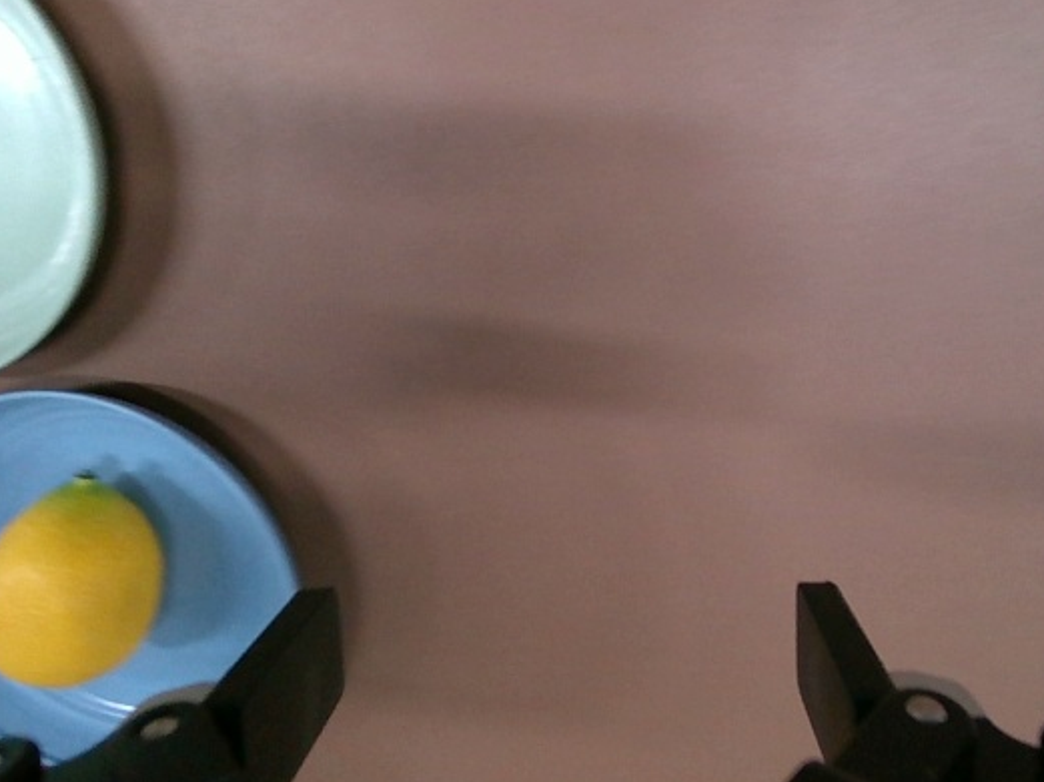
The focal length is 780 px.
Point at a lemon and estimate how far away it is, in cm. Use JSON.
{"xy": [71, 574], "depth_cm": 30.6}
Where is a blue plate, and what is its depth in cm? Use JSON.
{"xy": [231, 574], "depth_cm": 35.3}
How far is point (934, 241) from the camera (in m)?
0.294
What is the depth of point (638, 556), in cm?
33.9
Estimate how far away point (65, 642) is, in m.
0.307
